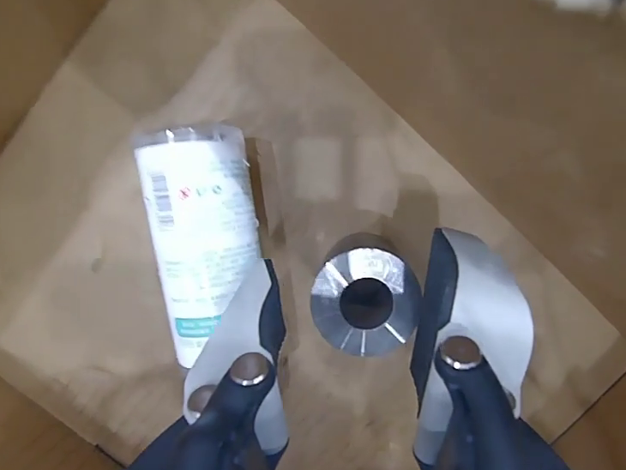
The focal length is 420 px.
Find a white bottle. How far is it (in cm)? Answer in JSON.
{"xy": [194, 170], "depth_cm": 14.8}
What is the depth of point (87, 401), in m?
0.21
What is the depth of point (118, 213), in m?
0.19
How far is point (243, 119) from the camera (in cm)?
18.5
